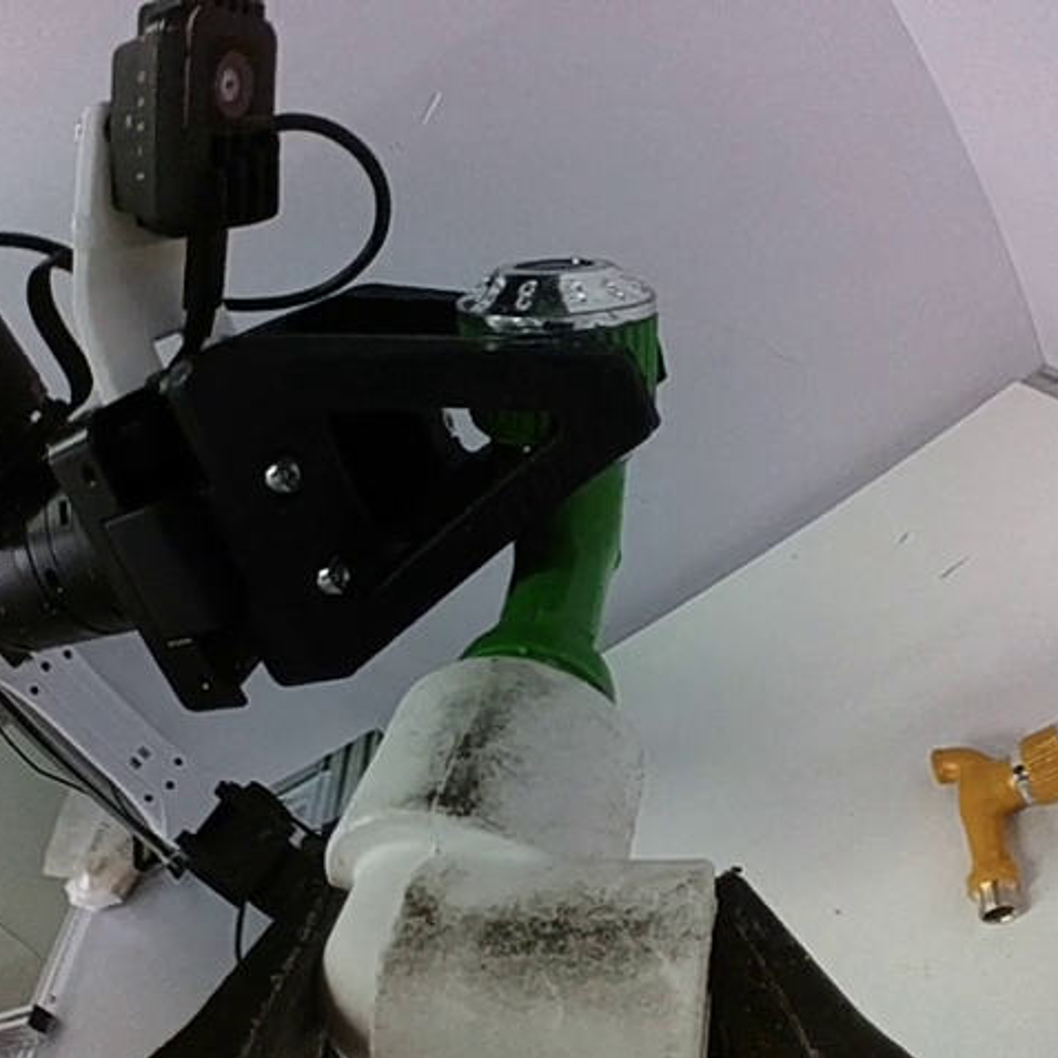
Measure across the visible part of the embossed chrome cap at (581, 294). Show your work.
Actual size ≈ 3.5 cm
Edges: (466, 294), (653, 294)
Apparent size = 653 - 466 = 187 px
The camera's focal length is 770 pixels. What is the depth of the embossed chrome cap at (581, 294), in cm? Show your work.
Depth = focal length × actual size / apparent size = 770 × 3.5 / 187 = 14.4 cm
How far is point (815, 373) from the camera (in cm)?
60.4
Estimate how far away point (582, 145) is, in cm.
51.9
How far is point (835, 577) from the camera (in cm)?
55.8
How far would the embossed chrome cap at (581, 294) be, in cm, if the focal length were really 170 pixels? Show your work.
Depth = focal length × actual size / apparent size = 170 × 3.5 / 187 = 3.2 cm
